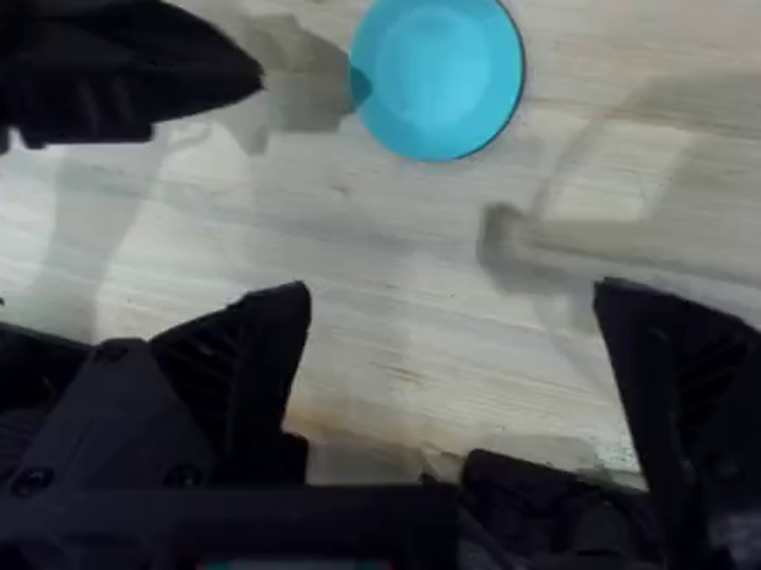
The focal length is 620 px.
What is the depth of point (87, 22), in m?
0.284
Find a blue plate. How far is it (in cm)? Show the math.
Pixel: (434, 51)
Opposite edges: (351, 68), (523, 68)
Span in pixels = 523 − 351 = 172 px
Actual span ≈ 11.4 cm
Distance = focal length × actual span ÷ span in pixels = 620 × 11.4 ÷ 172 = 41.1 cm
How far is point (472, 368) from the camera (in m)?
0.438
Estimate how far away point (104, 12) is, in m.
0.289
